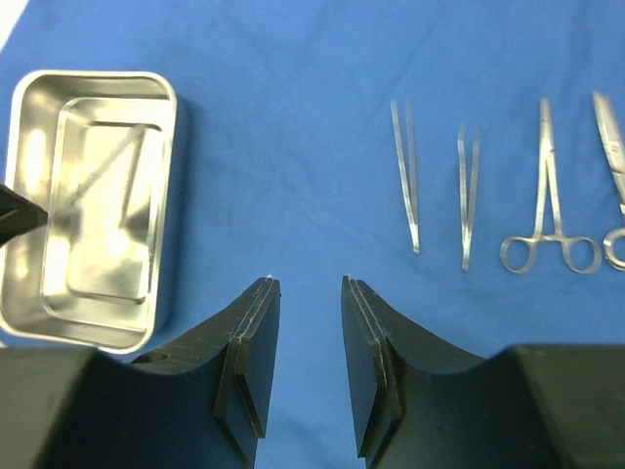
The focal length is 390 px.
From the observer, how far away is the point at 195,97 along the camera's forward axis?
1.177ft

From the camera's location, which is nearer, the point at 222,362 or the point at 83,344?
the point at 222,362

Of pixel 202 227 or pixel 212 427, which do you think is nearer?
pixel 212 427

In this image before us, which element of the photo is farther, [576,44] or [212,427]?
[576,44]

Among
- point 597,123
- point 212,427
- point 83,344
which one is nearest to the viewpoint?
point 212,427

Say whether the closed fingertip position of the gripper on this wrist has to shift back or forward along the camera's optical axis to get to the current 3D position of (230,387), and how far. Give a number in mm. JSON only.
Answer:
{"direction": "back", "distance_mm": 76}

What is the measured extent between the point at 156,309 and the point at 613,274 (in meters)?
0.36

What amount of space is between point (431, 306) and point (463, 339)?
36mm

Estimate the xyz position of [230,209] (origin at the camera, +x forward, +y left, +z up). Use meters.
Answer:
(0.350, 0.072, 0.021)

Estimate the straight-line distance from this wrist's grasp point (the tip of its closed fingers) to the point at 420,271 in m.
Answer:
0.19

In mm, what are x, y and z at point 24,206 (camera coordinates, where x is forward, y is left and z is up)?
(288, 217, 20)

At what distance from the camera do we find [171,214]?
0.33 m

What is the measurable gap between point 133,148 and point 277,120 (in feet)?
0.48

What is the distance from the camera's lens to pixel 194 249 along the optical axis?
1.162 ft

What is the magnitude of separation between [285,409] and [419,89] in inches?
11.71

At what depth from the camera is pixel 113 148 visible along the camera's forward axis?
1.229 feet

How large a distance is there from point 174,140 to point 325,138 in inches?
5.08

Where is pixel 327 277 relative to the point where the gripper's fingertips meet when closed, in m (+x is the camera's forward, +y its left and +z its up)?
(0.182, -0.018, -0.020)

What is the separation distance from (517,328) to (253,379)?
0.28 m

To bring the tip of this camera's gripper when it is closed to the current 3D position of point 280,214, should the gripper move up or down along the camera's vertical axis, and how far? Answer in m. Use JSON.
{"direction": "up", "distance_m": 0.035}

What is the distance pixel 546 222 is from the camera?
0.986 feet

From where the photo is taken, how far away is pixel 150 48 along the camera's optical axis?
14.47 inches

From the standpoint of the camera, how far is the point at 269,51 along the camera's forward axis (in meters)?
0.35

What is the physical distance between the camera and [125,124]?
14.68 inches

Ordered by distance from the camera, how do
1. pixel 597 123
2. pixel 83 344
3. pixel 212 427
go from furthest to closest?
pixel 83 344 > pixel 597 123 > pixel 212 427

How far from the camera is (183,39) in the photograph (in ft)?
1.19

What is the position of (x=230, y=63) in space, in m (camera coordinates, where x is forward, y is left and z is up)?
(0.354, 0.074, 0.156)
